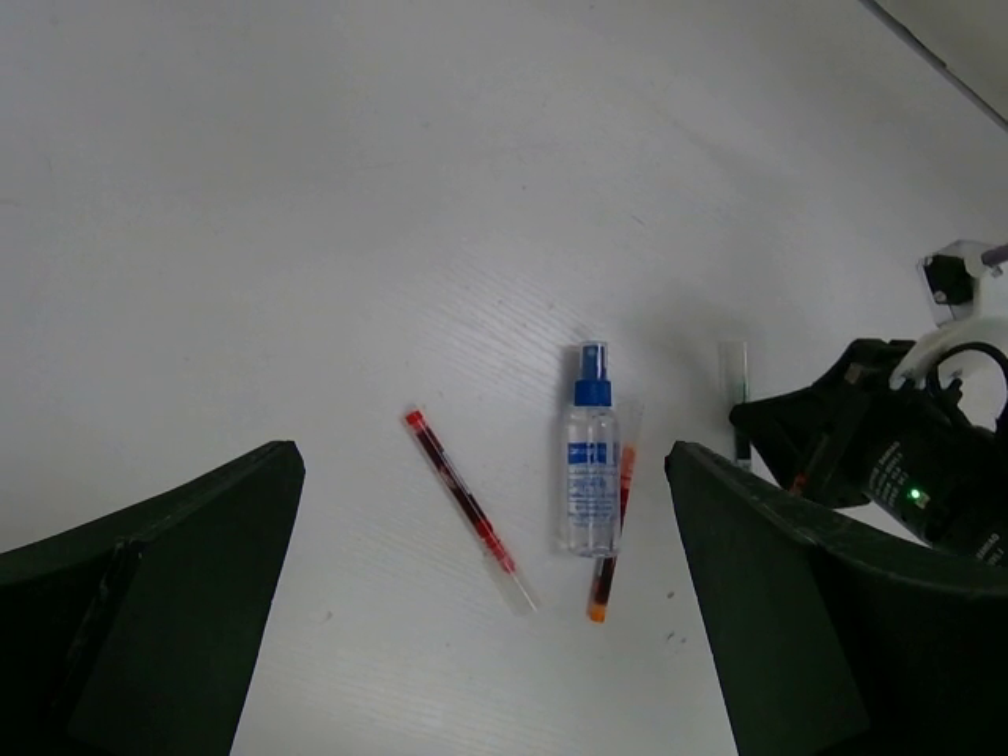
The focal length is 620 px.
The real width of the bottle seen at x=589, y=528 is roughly 3.5 centimeters.
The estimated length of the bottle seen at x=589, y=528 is 12.9 centimeters.
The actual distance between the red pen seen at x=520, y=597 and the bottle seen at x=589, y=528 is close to 6.1 centimeters.
